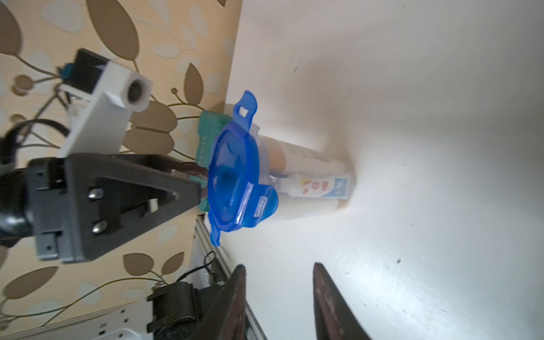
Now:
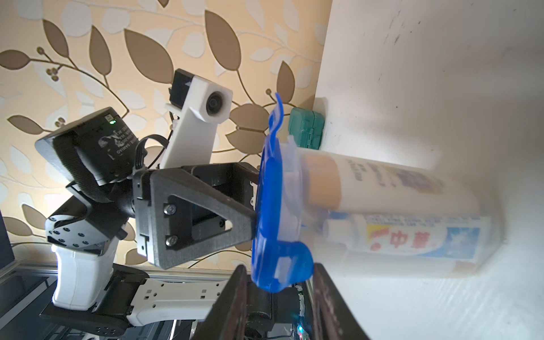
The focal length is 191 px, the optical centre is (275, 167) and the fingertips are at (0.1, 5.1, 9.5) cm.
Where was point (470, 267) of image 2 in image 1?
[343, 202]
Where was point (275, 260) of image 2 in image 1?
[257, 199]
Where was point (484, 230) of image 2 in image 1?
[348, 179]
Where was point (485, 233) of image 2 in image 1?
[349, 181]
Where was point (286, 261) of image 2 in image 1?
[264, 199]
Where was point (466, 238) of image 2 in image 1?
[342, 184]
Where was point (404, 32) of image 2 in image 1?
[300, 66]
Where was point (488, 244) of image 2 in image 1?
[350, 187]
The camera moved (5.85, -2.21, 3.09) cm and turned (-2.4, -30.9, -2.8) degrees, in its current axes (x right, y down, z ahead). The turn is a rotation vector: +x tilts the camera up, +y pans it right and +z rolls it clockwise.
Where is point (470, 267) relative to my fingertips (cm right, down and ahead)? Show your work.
Same point in image 1: (343, 202)
Lens distortion: small
Corrected for the turn = (343, 202) rotated by (2.4, 30.9, 2.8) degrees = (502, 216)
Disparity in y = 216 - 267 = -51 px
Pixels from centre = 216 - 167 = 49 px
Depth = (focal length * move down - pixels from centre * move ahead) / disparity = (191 * (-2.21) - 49 * 3.09) / (-51) = (-422.11 - 151.41) / (-51) = -573.52 / (-51) = 11.2 cm
Right of the camera ~ 11.4 cm
Down from the camera ~ 5.5 cm
Offset = (right, down, depth) - fingertips = (11.4, 5.5, 11.2) - (0.1, 5.1, 9.5) = (11.3, 0.4, 1.7) cm
Would closing now pinch that exact spot? no
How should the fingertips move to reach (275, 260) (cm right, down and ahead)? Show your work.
Same point in image 1: (257, 199)
Lens distortion: small
Corrected for the turn = (257, 199) rotated by (2.4, 30.9, 2.8) degrees = (364, 195)
Disparity in x = 364 - 275 = 89 px
Pixels from centre = 364 - 275 = 89 px
Depth = (focal length * move right - pixels from centre * move ahead) / disparity = (191 * 5.85 - 89 * 3.09) / 89 = (1117.35 - 275.01) / 89 = 842.34 / 89 = 9.5 cm
Right of the camera ~ 0.0 cm
Down from the camera ~ 4.3 cm
Offset = (right, down, depth) - fingertips = (0.0, 4.3, 9.5) - (0.1, 5.1, 9.5) = (-0.1, -0.8, 0.0) cm
Would closing now pinch that exact spot? yes
